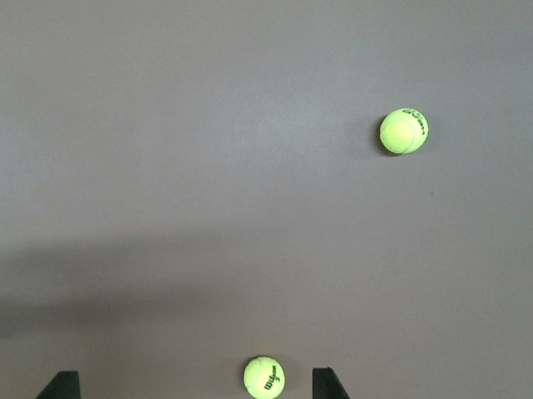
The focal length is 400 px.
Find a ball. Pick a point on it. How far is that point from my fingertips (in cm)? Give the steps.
Where the fingertips would meet: at (196, 374), depth ≈ 16.4 cm
Ball: at (262, 375), depth ≈ 64.1 cm
Ahead = object depth - fingertip depth = 64.1 - 16.4 = 47.7 cm
Right of the fingertips ≈ 7.6 cm
Down from the fingertips ≈ 17.4 cm
Straight-line distance = sqrt(ahead^2 + right^2 + down^2) = sqrt(47.7^2 + 7.6^2 + 17.4^2) = 51.3 cm
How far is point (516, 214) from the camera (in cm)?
64.0
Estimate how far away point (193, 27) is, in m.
0.61
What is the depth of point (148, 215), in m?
0.66
